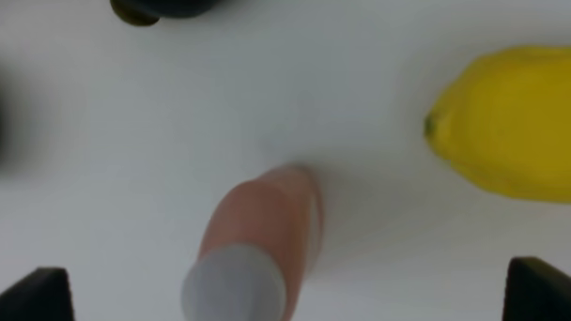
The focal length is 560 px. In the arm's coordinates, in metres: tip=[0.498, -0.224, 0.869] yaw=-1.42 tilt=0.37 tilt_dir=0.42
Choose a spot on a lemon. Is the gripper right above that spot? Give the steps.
Lemon: at (511, 120)
Going straight down, the gripper lands at: (306, 232)
Error right in the picture: about 0.072 m
Error up in the picture: about 0.038 m
Picture right, in the arm's axes = (cos(yaw), sin(yaw)) = (cos(-1.42), sin(-1.42)) = (0.150, -0.989)
Picture up, in the arm's axes = (-sin(yaw), cos(yaw)) = (0.989, 0.150)
Move = error right * picture right + error up * picture up = 0.072 * (0.150, -0.989) + 0.038 * (0.989, 0.150) = (0.048, -0.066) m
Target = tip + move = (0.498, -0.224) + (0.048, -0.066) = (0.546, -0.290) m
Distance to move = sqrt(0.048^2 + (-0.066)^2) = 0.082 m
Lined up (within 0.02 m)? 0.082 >= 0.02, so no
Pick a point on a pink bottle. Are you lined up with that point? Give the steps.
Pink bottle: at (251, 267)
Going straight down, the gripper lands at: (306, 232)
Error right in the picture: about -0.015 m
Error up in the picture: about -0.004 m
Picture right, in the arm's axes = (cos(yaw), sin(yaw)) = (cos(-1.42), sin(-1.42)) = (0.150, -0.989)
Picture up, in the arm's axes = (-sin(yaw), cos(yaw)) = (0.989, 0.150)
Move = error right * picture right + error up * picture up = -0.015 * (0.150, -0.989) + (-0.004) * (0.989, 0.150) = (-0.006, 0.014) m
Target = tip + move = (0.498, -0.224) + (-0.006, 0.014) = (0.492, -0.210) m
Distance to move = sqrt((-0.006)^2 + 0.014^2) = 0.015 m
Lined up (within 0.02 m)? 0.015 < 0.02, so yes
